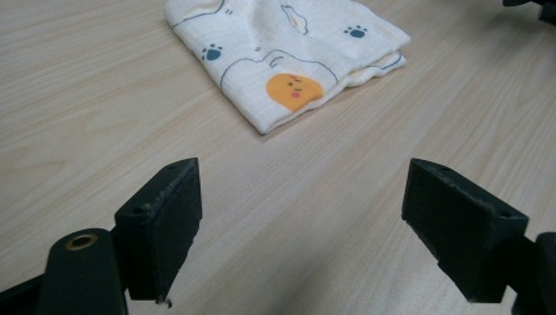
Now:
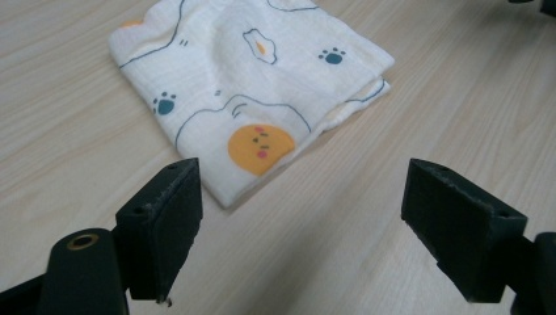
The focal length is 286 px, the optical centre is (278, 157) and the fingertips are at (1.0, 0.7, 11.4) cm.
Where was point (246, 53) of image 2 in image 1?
[284, 20]
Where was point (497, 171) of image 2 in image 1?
[498, 136]
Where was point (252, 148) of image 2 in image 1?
[287, 89]
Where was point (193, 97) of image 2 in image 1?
[237, 49]
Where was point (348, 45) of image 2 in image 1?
[370, 24]
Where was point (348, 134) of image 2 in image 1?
[368, 93]
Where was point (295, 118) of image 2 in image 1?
[324, 72]
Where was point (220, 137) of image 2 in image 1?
[260, 78]
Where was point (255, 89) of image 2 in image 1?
[290, 47]
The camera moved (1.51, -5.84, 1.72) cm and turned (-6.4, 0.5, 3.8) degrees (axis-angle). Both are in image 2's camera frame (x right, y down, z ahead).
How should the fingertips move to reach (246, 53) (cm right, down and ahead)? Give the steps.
In image 1: (284, 20)
Lens distortion: small
Corrected for the turn = (284, 20) rotated by (6.4, -0.5, -3.8) degrees = (271, -22)
Disparity in y = -22 − 53 = -75 px
Pixels from centre = -22 − 157 = -179 px
Depth = (focal length × move down − pixels from centre × move ahead) / disparity = (286 × (-5.84) − (-179) × 1.72) / (-75) = (-1670.24 − (-307.88)) / (-75) = -1362.36 / (-75) = 18.2 cm
Right of the camera = (x − centre x) × depth / focal length = (246 − 278) × 18.2 / 286 = -2.0 cm
Down from the camera = (y − centre y) × depth / focal length = (53 − 157) × 18.2 / 286 = -6.6 cm
From the fingertips = (right, down, depth) − fingertips = (-2.0, -6.6, 18.2) − (1.0, 0.7, 11.4) = (-3.0, -7.3, 6.8) cm
Between the fingers? no
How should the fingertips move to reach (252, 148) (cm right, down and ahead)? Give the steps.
In image 1: (287, 89)
Lens distortion: small
Corrected for the turn = (287, 89) rotated by (6.4, -0.5, -3.8) degrees = (279, 54)
Disparity in y = 54 − 148 = -94 px
Pixels from centre = 54 − 157 = -103 px
Depth = (focal length × move down − pixels from centre × move ahead) / disparity = (286 × (-5.84) − (-103) × 1.72) / (-94) = (-1670.24 − (-177.16)) / (-94) = -1493.08 / (-94) = 15.9 cm
Right of the camera = (x − centre x) × depth / focal length = (252 − 278) × 15.9 / 286 = -1.4 cm
Down from the camera = (y − centre y) × depth / focal length = (148 − 157) × 15.9 / 286 = -0.5 cm
From the fingertips = (right, down, depth) − fingertips = (-1.4, -0.5, 15.9) − (1.0, 0.7, 11.4) = (-2.4, -1.2, 4.5) cm
Between the fingers? no
